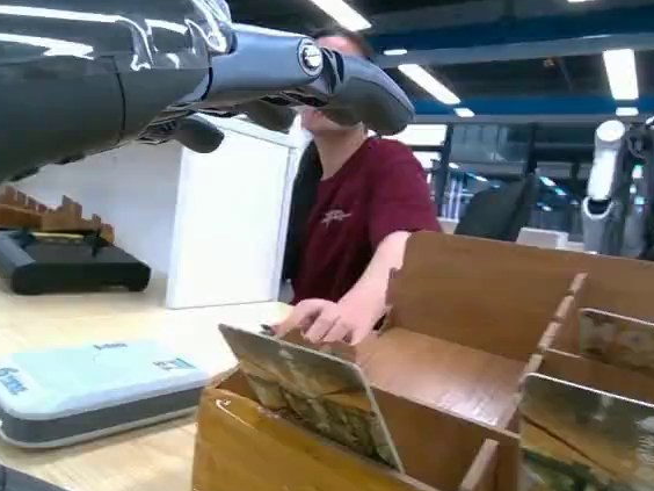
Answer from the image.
Q1. Let me know the depth of point (106, 388). (in m) Number only.
A1. 0.265

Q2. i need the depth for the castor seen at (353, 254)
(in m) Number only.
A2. not visible

Q3. How far does the box seen at (481, 295) lie from the point of view of this shot in m? Number only.
A3. 0.273

